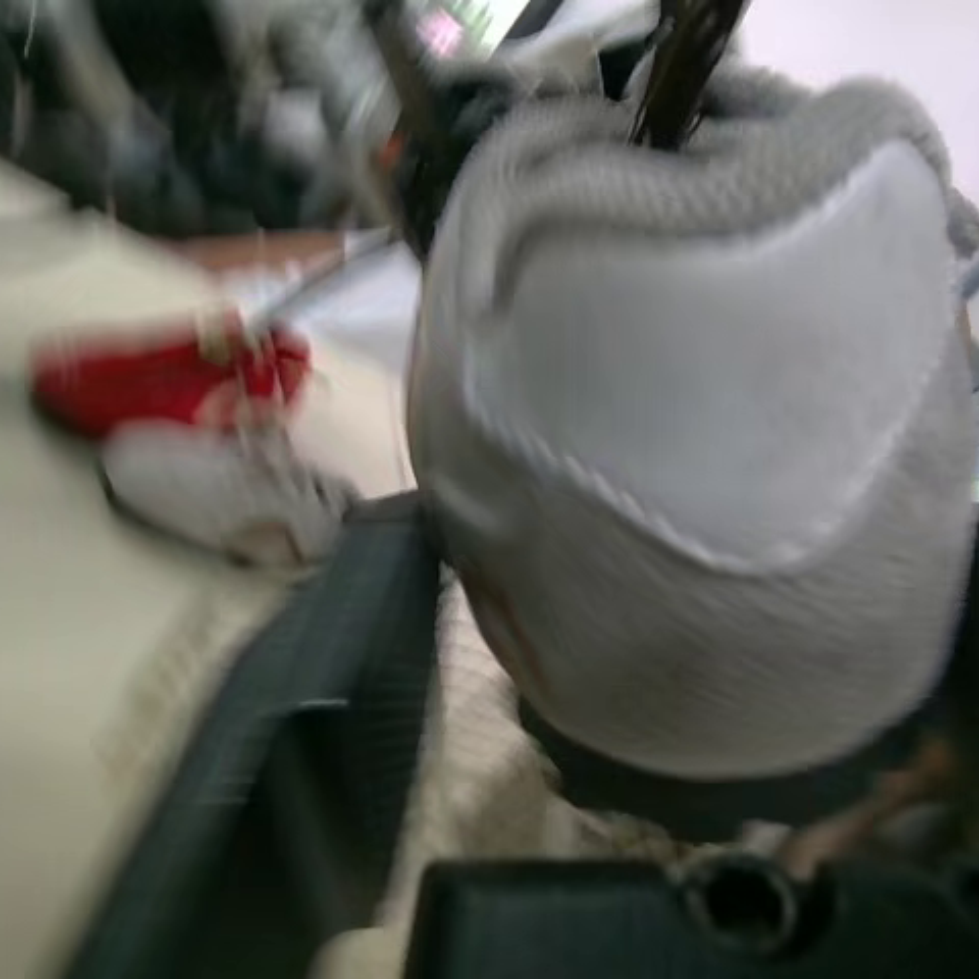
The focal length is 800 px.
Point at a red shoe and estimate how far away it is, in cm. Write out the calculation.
Position in the image: (184, 376)
Opposite edges: (35, 403), (309, 357)
Size in pixels = sqrt((309 - 35)**2 + (403 - 357)**2) = 278 px
True size ~ 16.1 cm
Depth = focal length * true size / size in pixels = 800 * 16.1 / 278 = 46.3 cm
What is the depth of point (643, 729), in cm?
7.8
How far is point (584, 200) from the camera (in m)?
0.067
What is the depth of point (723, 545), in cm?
6.5
